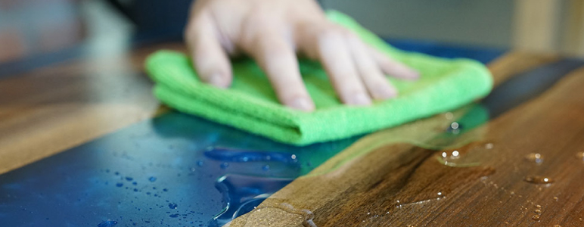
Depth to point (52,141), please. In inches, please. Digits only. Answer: 23.2
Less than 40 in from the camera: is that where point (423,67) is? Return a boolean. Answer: True
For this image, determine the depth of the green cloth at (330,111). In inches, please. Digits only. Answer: 22.7
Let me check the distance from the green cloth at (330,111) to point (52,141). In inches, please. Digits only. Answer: 8.1
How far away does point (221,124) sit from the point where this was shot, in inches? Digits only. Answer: 24.3
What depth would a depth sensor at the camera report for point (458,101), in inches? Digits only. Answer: 25.2
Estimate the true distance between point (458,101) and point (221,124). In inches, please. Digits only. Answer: 7.5
